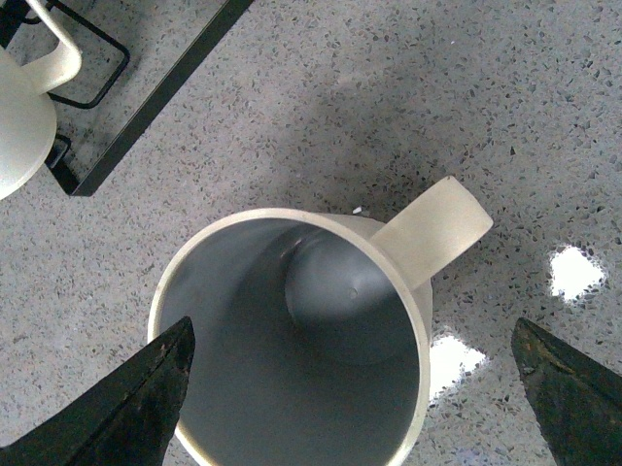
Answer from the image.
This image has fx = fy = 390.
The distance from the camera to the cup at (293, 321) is 20.5 centimeters.
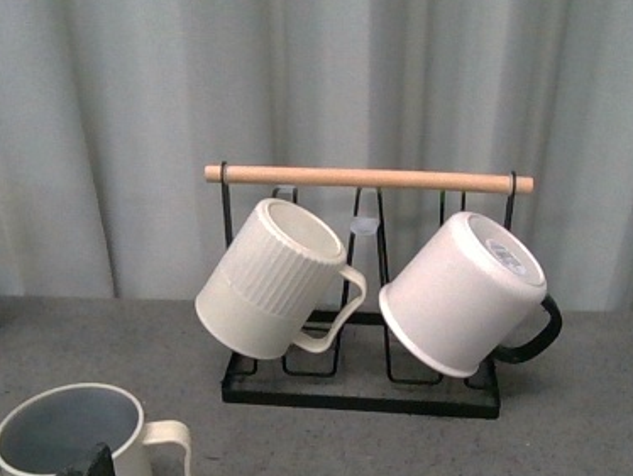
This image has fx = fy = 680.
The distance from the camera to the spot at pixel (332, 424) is 52.3 centimeters.
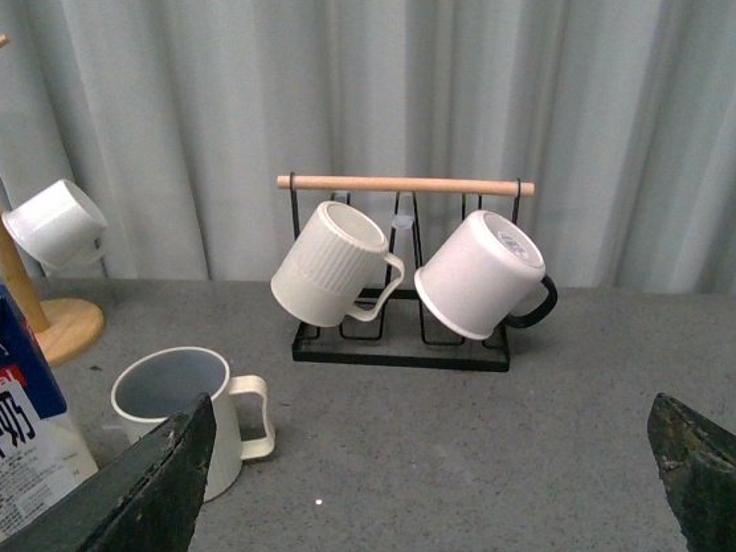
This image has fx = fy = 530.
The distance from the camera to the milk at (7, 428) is 31.3 centimeters.
